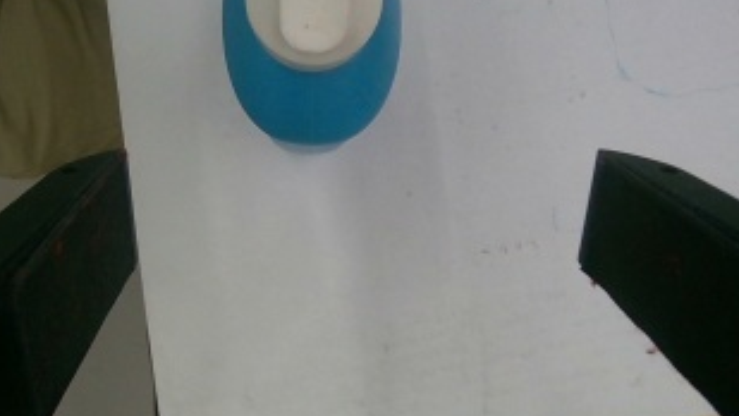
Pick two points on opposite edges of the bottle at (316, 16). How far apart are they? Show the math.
Real span ≈ 5.1 cm
Edges: (223, 16), (400, 16)
Apparent span = 400 - 223 = 177 px
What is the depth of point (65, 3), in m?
0.43
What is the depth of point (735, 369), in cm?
6.7
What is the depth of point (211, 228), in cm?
31.3
